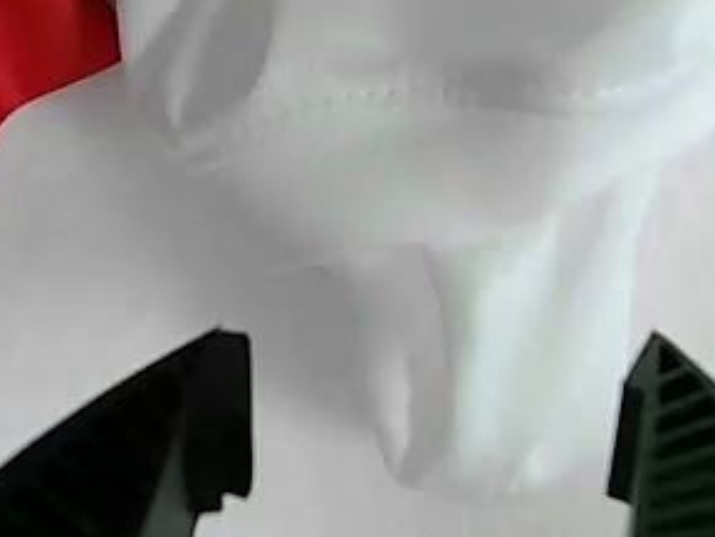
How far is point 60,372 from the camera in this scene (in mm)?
204

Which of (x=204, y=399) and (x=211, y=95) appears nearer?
(x=204, y=399)

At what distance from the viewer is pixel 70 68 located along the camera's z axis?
18.3cm

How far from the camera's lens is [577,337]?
0.160 metres

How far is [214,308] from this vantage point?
0.199 meters

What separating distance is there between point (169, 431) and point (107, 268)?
3.59 inches

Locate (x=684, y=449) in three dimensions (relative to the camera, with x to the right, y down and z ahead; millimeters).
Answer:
(31, 17, 111)

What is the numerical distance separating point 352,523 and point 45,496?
0.110m

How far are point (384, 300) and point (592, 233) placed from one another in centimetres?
3.0

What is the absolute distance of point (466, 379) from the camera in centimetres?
15.2

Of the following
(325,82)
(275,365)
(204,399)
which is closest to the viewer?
(204,399)

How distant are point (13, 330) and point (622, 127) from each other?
0.119 m

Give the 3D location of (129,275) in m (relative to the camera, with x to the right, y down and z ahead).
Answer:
(-0.041, 0.001, 0.199)

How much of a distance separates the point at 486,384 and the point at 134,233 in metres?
0.076

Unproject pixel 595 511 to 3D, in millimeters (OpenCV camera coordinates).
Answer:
(41, 42, 199)

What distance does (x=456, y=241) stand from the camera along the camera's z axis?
0.147m

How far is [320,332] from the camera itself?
19.8 centimetres

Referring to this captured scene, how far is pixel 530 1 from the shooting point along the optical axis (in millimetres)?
137

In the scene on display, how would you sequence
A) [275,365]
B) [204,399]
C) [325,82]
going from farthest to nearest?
[275,365]
[325,82]
[204,399]

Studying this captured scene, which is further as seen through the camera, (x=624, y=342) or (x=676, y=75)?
(x=624, y=342)

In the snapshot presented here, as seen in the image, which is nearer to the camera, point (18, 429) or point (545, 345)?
point (545, 345)

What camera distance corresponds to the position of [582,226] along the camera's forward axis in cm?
15.3

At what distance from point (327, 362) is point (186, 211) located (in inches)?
1.44
